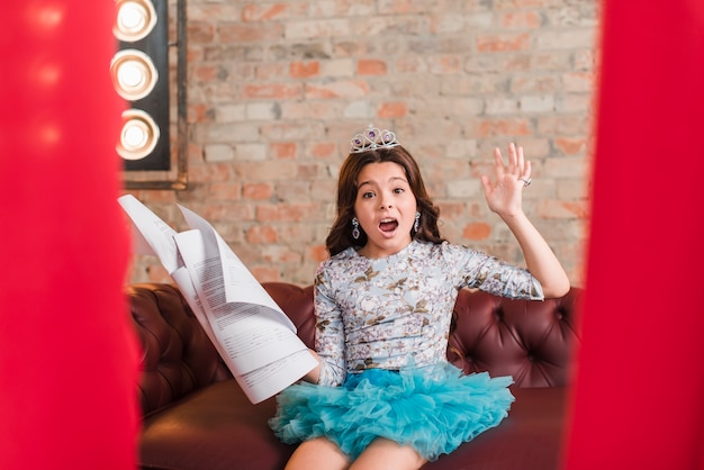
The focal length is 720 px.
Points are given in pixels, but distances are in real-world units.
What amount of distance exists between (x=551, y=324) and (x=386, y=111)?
0.98m

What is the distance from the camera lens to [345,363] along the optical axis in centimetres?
178

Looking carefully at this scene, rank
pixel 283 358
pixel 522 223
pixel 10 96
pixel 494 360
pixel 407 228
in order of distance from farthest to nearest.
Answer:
pixel 494 360
pixel 407 228
pixel 522 223
pixel 283 358
pixel 10 96

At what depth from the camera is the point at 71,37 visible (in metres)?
0.26

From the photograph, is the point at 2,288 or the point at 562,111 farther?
the point at 562,111

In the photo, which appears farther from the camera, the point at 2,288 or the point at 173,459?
the point at 173,459

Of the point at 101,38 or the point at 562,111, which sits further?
the point at 562,111

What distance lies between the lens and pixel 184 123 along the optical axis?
2.78 metres

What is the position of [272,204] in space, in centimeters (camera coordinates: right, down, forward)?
(-30, -12, 275)

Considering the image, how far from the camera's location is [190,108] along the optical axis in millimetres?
2789

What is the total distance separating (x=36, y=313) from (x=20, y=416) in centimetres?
4

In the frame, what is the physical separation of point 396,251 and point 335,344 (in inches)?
11.1

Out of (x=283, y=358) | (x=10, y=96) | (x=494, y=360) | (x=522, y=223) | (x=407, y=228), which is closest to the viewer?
(x=10, y=96)

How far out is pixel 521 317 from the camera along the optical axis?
2.18m

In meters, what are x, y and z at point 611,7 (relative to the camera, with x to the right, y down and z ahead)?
(0.09, -0.08, 0.26)

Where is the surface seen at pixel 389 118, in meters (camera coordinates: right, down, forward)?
(0.14, -0.42, 2.64)

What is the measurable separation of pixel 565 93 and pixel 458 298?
2.83 feet

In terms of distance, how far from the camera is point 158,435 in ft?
5.39

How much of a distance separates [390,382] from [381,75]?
1.37 meters

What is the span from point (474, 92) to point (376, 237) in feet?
3.35

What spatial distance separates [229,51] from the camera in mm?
2768

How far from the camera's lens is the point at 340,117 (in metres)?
2.68

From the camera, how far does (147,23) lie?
2713mm
